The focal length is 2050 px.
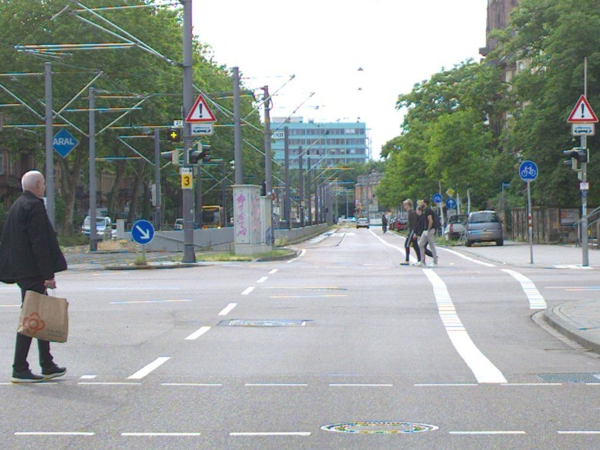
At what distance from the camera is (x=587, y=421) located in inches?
550

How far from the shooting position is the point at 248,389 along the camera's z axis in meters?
16.8

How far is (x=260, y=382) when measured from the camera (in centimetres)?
1757

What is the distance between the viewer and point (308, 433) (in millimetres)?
13195

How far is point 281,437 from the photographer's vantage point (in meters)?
13.1

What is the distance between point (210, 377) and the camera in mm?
18180

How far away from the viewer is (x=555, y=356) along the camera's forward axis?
70.7 feet

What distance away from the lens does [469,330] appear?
26.4 m

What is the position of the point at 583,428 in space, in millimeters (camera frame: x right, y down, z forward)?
(1872, 1334, 13485)

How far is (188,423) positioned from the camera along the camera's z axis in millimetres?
14004
